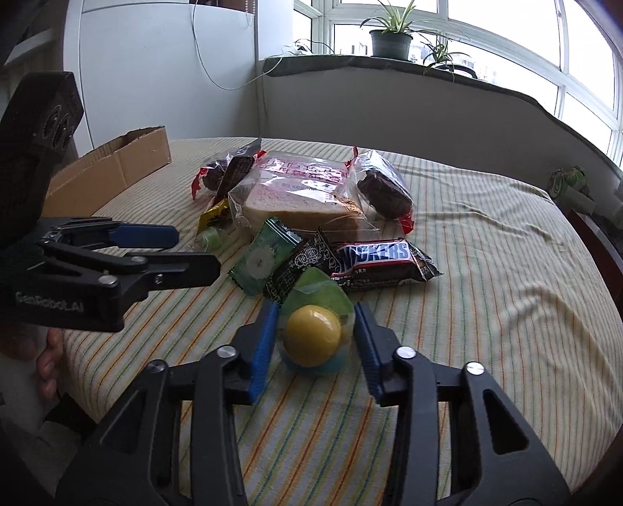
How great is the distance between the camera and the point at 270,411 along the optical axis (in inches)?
3.36

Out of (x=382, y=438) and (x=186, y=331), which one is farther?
(x=186, y=331)

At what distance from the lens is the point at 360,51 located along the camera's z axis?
3.516ft

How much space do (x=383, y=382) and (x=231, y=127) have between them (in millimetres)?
800

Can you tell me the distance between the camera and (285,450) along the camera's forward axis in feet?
0.234

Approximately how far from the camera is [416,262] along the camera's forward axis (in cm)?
13.8

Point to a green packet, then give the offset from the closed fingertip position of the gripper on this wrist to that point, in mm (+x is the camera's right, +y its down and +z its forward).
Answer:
(261, 265), offset (-31, -25, 6)

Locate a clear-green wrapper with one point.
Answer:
(312,335)

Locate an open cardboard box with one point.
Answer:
(117, 164)

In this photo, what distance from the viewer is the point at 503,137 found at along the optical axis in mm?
510

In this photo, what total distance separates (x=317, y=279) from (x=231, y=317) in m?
0.057

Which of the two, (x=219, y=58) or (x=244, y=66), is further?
(x=244, y=66)

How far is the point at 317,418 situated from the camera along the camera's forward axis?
3.28 inches

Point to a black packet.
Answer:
[300, 269]

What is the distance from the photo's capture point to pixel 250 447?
0.071 m

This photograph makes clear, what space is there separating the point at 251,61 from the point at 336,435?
93.0 centimetres

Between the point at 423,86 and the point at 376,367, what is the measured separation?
74.9 centimetres

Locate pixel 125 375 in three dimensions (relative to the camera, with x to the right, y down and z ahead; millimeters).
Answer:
(-102, 70, 86)

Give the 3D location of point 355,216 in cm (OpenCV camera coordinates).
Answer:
(2.7, -1.9, 14.8)

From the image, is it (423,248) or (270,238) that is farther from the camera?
(423,248)

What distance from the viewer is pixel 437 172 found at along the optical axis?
28.5 cm
